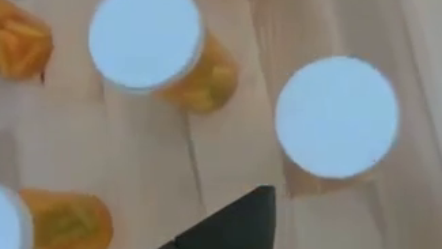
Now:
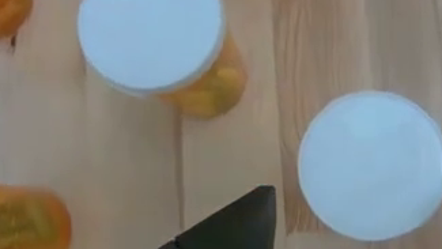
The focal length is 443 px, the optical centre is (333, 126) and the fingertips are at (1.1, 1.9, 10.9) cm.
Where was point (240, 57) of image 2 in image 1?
[228, 56]
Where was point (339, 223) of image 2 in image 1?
[315, 166]
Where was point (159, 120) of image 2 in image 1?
[169, 120]
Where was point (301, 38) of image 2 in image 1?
[278, 31]
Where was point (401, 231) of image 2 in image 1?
[372, 163]
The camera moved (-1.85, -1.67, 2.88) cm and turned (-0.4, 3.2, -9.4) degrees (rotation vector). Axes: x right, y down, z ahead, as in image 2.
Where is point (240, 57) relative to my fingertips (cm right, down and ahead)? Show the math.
In image 1: (228, 56)
Lens distortion: small
Without the rotation = (228, 56) rotated by (0.4, -3.2, 9.4) degrees = (215, 33)
Parallax in x = 215 - 240 = -25 px
Pixels from centre = 215 - 333 = -118 px
Depth = (focal length × move right - pixels from centre × move ahead) / parallax = (443 × (-1.85) - (-118) × 2.88) / (-25) = (-819.55 - (-339.84)) / (-25) = -479.71 / (-25) = 19.2 cm
Right of the camera = (x - centre x) × depth / focal length = (240 - 333) × 19.2 / 443 = -4.0 cm
Down from the camera = (y - centre y) × depth / focal length = (57 - 126) × 19.2 / 443 = -3.0 cm
Offset = (right, down, depth) - fingertips = (-4.0, -3.0, 19.2) - (1.1, 1.9, 10.9) = (-5.1, -4.9, 8.3) cm
Would the fingertips close on that exact spot? no
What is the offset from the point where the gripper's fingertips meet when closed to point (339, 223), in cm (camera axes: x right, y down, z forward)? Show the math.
In image 1: (315, 166)
Lens distortion: small
Without the rotation = (315, 166) rotated by (0.4, -3.2, 9.4) degrees = (284, 158)
Parallax in y = 158 - 223 = -65 px
Pixels from centre = 158 - 126 = 32 px
Depth = (focal length × move down - pixels from centre × move ahead) / parallax = (443 × (-1.67) - 32 × 2.88) / (-65) = (-739.81 - 92.16) / (-65) = -831.97 / (-65) = 12.8 cm
Right of the camera = (x - centre x) × depth / focal length = (339 - 333) × 12.8 / 443 = 0.2 cm
Down from the camera = (y - centre y) × depth / focal length = (223 - 126) × 12.8 / 443 = 2.8 cm
Offset = (right, down, depth) - fingertips = (0.2, 2.8, 12.8) - (1.1, 1.9, 10.9) = (-0.9, 0.9, 1.9) cm
Would the fingertips close on that exact spot? maybe
